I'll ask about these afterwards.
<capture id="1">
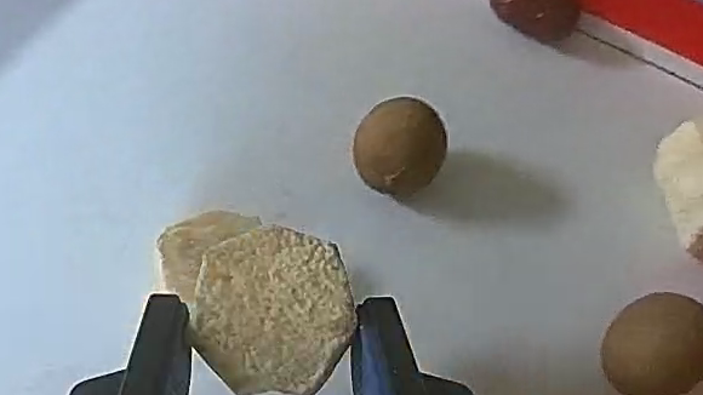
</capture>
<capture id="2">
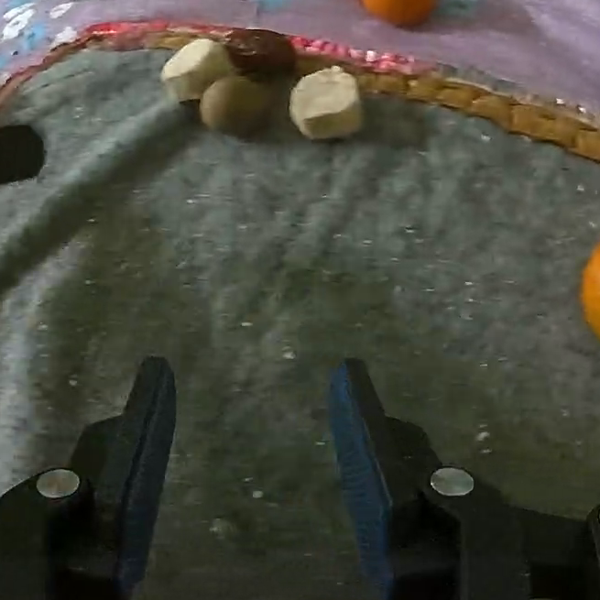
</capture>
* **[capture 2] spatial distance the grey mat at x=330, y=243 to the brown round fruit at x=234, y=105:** 6 cm
